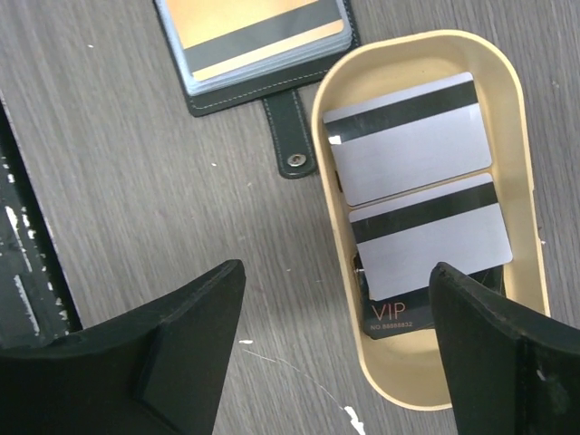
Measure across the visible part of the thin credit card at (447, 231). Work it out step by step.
Actual size ≈ 8.3 cm
Edge pixels: (361, 257), (502, 216)
Apparent size = √((502 - 361)² + (257 - 216)²) = 147 px
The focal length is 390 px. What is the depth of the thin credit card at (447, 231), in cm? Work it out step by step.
Distance from the camera = focal length · actual size / apparent size = 390 · 8.3 / 147 = 22.0 cm
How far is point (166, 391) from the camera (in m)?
0.086
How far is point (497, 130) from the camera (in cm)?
20.8
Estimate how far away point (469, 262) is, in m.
0.225
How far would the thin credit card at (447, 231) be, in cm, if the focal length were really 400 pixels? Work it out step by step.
Distance from the camera = focal length · actual size / apparent size = 400 · 8.3 / 147 = 22.6 cm
